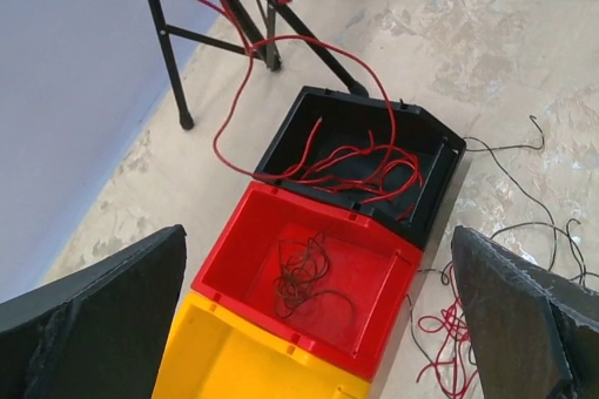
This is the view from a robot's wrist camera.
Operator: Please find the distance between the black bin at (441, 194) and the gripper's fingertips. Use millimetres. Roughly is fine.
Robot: Close to 303 mm.
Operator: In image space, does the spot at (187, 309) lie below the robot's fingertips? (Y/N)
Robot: Y.
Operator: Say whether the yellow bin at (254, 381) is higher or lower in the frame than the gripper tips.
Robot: The yellow bin at (254, 381) is lower in the frame.
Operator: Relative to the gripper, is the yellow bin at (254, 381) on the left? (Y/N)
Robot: Y
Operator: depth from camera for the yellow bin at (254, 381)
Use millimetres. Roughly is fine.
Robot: Roughly 440 mm from the viewpoint.
